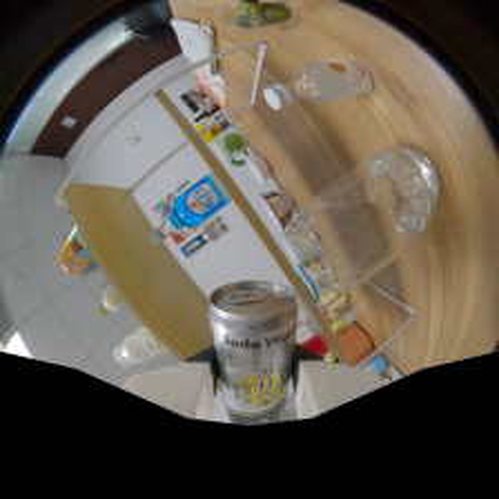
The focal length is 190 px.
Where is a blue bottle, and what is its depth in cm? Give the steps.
Pixel: (206, 199)
Edge pixels: (187, 192), (207, 217)
Span in pixels = √((207 - 187)² + (217 - 192)²) = 32 px
Actual span ≈ 3.2 cm
Depth = focal length × actual span / span in pixels = 190 × 3.2 / 32 = 19.0 cm
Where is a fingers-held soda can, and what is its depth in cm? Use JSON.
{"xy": [252, 324], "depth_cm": 8.3}
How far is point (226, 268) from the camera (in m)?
2.107
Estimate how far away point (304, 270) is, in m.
0.628
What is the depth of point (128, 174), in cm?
179.8
